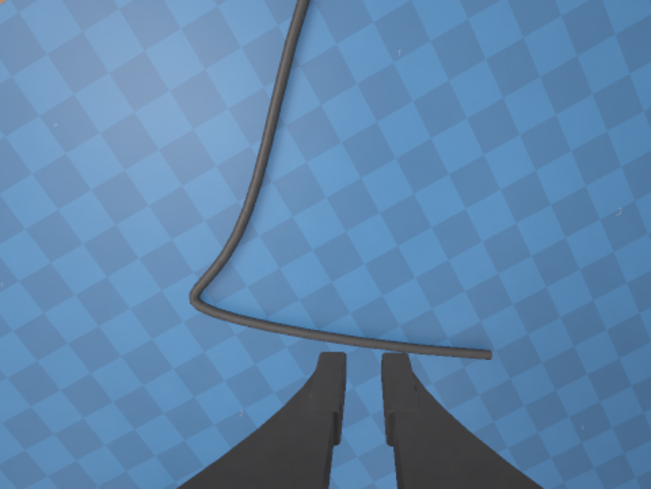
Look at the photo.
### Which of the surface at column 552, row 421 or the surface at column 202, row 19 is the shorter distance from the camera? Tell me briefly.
The surface at column 202, row 19 is closest.

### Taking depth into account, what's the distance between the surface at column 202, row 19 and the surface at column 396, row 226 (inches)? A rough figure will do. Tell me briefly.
6 inches or so.

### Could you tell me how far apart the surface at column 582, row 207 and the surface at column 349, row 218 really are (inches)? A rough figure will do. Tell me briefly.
That's roughly 5 inches.

